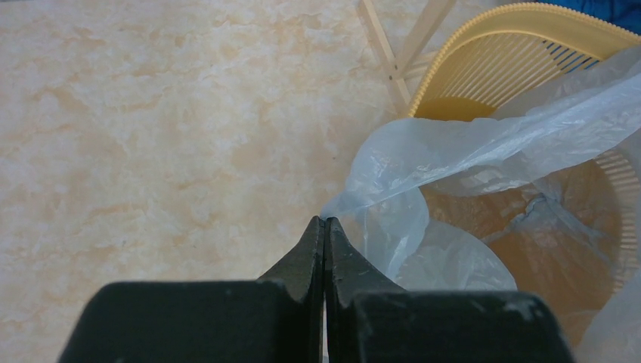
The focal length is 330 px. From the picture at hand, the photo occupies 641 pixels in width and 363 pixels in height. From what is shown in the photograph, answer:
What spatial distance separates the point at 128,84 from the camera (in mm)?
462

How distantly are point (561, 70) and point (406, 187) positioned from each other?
0.163 meters

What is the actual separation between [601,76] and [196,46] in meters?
0.482

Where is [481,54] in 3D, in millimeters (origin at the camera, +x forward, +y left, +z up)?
(221, -106, 86)

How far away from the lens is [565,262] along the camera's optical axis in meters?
0.317

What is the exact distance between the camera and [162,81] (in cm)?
46.8

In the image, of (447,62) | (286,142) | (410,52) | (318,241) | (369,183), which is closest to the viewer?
(318,241)

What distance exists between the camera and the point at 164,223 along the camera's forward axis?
432mm

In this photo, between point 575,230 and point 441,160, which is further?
point 575,230

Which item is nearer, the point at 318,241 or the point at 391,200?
the point at 318,241

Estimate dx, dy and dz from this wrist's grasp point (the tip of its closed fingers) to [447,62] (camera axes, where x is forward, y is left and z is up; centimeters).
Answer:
(4.9, -7.4, 9.2)

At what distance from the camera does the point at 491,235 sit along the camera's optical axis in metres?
0.375

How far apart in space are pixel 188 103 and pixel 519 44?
412 mm

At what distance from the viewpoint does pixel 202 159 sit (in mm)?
453

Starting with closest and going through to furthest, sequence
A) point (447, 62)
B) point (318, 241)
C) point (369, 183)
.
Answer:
point (318, 241)
point (369, 183)
point (447, 62)

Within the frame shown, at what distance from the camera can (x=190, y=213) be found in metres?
0.438

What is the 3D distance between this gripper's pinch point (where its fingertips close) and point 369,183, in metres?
0.030

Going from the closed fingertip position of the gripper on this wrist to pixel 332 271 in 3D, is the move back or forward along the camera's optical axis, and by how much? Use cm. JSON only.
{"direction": "back", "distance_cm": 6.4}

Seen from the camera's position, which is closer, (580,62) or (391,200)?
(391,200)

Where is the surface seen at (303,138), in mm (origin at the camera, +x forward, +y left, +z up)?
(475, 33, 62)

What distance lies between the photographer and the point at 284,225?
448 millimetres

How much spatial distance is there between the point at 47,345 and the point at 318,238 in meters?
0.470

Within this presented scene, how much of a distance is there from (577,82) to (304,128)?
1.089 ft

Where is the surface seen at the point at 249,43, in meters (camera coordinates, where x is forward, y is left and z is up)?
(0.494, 0.116, 0.210)

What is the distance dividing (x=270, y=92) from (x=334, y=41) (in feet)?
0.434

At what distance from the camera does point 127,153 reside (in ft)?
1.456

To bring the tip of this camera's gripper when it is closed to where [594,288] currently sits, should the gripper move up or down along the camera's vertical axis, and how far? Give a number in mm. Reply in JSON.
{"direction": "down", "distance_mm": 76}
